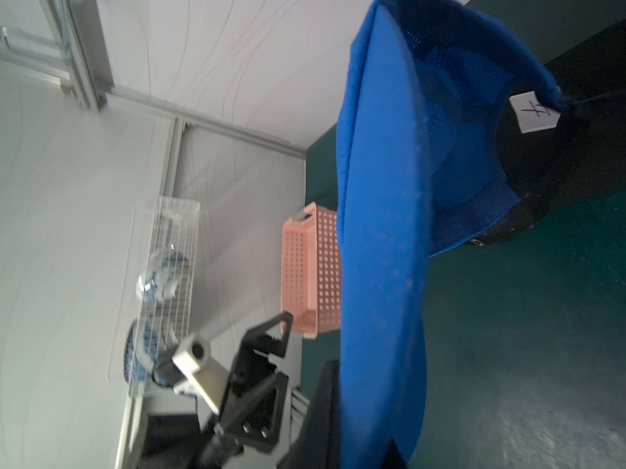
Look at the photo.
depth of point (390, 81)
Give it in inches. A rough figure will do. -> 3
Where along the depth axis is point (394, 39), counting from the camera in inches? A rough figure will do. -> 3
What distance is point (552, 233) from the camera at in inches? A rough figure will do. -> 11
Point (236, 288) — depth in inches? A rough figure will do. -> 31
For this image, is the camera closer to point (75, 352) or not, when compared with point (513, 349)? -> nope
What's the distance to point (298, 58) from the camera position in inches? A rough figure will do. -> 24
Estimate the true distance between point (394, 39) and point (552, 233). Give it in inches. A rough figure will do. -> 13
